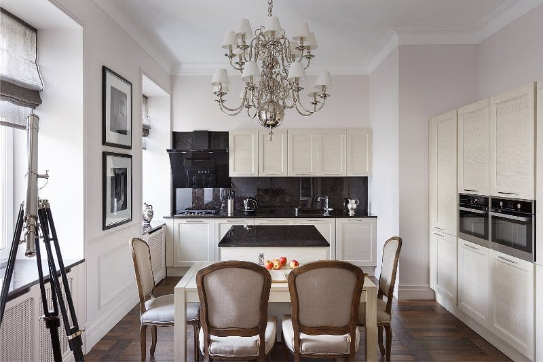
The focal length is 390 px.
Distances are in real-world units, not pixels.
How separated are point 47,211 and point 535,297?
10.3ft

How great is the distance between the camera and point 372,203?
18.8 ft

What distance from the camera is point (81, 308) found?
2994 mm

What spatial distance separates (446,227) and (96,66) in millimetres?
3679

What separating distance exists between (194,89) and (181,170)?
1242 mm

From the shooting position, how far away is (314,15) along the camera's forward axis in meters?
3.93

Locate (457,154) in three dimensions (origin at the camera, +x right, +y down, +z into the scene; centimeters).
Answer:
(182, -26, 378)

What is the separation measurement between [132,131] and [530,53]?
3.88m

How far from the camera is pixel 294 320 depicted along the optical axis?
2262 millimetres

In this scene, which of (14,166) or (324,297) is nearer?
(324,297)

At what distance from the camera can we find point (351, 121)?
582 centimetres

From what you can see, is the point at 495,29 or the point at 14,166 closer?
the point at 14,166

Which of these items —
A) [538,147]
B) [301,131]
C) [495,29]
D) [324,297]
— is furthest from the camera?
[301,131]

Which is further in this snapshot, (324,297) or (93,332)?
(93,332)

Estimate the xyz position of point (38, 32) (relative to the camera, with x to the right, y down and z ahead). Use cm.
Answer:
(-181, -115, 300)

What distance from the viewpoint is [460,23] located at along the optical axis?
415 centimetres

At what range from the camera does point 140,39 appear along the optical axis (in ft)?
14.3

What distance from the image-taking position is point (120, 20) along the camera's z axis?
3.79 m

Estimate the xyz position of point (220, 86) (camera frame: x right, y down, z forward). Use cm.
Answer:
(-38, -72, 294)

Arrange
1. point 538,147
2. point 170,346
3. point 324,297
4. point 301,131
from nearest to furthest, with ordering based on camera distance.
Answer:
point 324,297 < point 538,147 < point 170,346 < point 301,131

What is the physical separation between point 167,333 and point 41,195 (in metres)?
1.60

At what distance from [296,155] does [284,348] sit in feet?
11.3

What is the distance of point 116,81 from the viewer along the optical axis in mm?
3676
